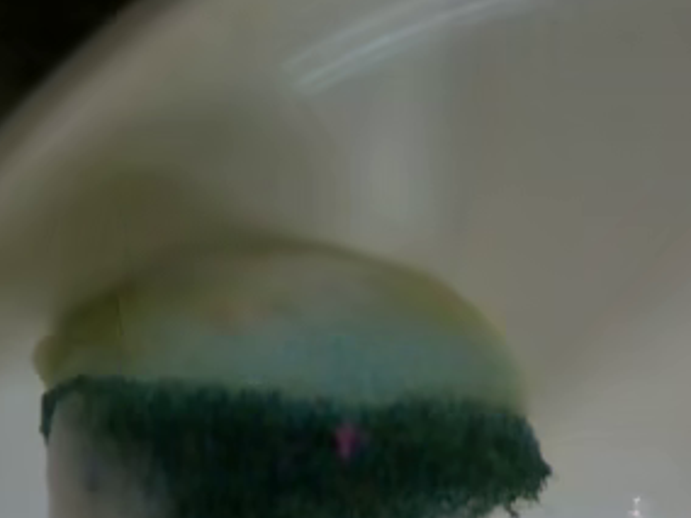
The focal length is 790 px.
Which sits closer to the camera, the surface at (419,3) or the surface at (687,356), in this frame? The surface at (419,3).
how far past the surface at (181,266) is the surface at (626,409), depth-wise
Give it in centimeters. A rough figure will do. 2 cm.
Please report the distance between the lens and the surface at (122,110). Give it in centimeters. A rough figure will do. 8 cm.
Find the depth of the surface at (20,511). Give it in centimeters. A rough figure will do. 9 cm.
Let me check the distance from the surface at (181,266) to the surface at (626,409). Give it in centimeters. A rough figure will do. 6 cm.
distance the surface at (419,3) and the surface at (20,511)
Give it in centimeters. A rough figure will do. 7 cm.
